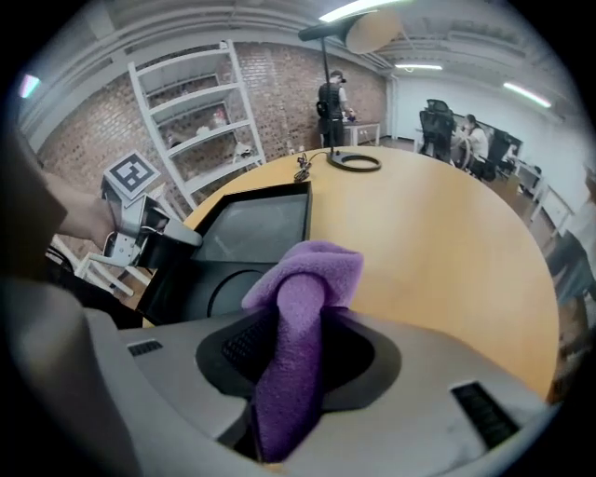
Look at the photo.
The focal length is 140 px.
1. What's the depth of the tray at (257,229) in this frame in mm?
From the look of it, the tray at (257,229) is 231 mm from the camera.
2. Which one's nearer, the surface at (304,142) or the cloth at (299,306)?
Between the surface at (304,142) and the cloth at (299,306), the one that comes first in depth is the cloth at (299,306).
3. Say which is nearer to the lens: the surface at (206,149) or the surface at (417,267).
For the surface at (206,149) versus the surface at (417,267), closer to the camera is the surface at (417,267).
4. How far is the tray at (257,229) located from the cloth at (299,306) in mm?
Between the tray at (257,229) and the cloth at (299,306), the distance is 170 mm.
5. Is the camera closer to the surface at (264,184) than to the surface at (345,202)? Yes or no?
no
